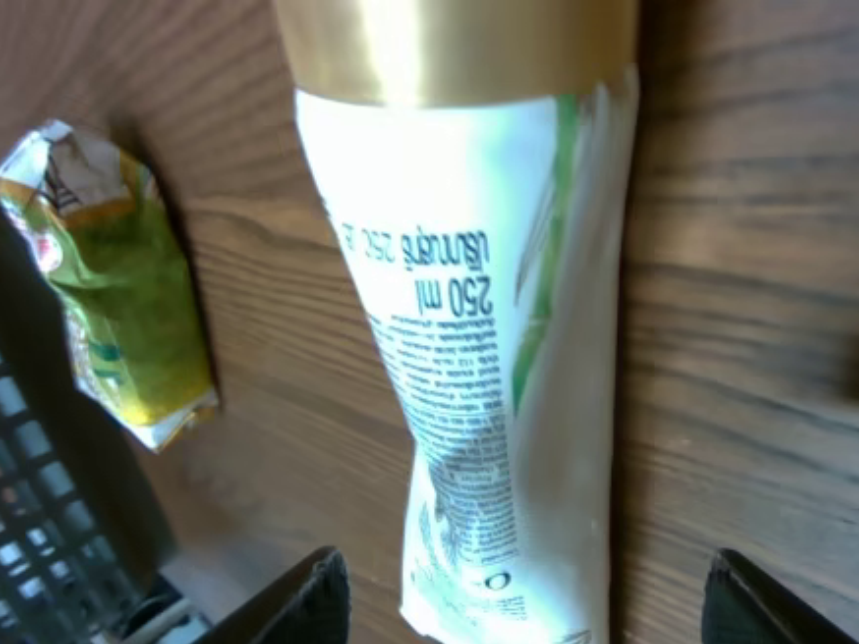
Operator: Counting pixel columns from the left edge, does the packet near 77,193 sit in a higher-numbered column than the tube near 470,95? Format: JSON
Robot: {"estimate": "no"}
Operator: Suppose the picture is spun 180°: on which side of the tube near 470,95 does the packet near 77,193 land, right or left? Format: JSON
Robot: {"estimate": "right"}
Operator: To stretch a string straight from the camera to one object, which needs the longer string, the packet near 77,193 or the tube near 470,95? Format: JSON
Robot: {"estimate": "the packet"}
